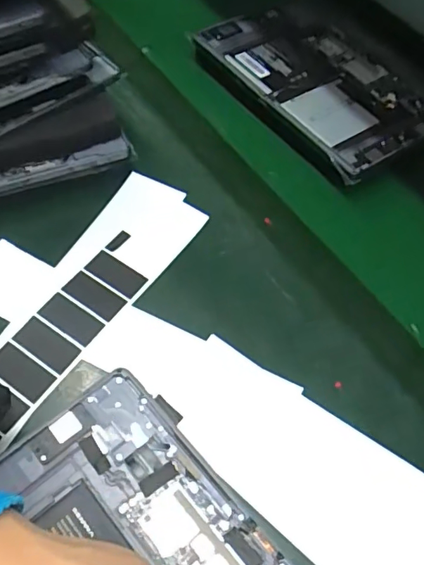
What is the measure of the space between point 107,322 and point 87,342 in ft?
0.076

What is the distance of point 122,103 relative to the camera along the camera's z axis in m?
0.519

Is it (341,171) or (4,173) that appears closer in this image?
(4,173)

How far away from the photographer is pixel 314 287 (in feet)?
1.393

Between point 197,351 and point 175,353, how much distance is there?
0.017 metres

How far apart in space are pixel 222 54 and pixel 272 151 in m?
0.147

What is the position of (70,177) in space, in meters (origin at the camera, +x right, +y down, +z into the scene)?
(-0.124, -0.092, 0.431)

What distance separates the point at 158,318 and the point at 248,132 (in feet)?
0.787

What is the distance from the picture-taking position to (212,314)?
1.299 feet

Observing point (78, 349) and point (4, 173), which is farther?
point (4, 173)

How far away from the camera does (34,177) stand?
42.2 centimetres

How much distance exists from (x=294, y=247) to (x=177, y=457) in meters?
0.220

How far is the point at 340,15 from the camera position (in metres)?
0.622

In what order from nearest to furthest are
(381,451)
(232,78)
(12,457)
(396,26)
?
1. (12,457)
2. (381,451)
3. (232,78)
4. (396,26)

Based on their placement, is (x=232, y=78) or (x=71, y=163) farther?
(x=232, y=78)

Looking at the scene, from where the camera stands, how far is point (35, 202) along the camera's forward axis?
0.419 m

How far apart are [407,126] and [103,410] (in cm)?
40.7

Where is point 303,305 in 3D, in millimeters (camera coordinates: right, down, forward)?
(76, 20, 414)

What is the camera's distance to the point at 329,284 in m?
0.427

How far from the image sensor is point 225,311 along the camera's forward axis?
400 millimetres

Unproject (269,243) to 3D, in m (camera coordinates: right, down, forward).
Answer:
(0.051, -0.034, 0.442)

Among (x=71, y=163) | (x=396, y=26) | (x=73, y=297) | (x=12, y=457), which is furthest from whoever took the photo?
(x=396, y=26)

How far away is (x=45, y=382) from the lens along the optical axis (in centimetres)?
34.9
